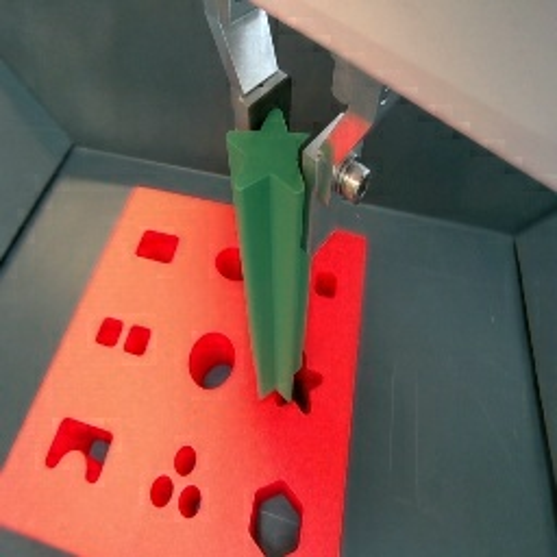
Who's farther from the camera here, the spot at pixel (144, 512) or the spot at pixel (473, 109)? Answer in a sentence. The spot at pixel (144, 512) sits farther back.
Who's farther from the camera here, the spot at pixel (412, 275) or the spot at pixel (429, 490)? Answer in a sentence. The spot at pixel (412, 275) sits farther back.
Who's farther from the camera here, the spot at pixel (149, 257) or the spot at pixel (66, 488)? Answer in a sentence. The spot at pixel (149, 257) sits farther back.
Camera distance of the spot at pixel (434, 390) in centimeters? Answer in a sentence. It's about 30.0 cm away.
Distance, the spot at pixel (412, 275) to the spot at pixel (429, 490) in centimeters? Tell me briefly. roughly 15.5 cm
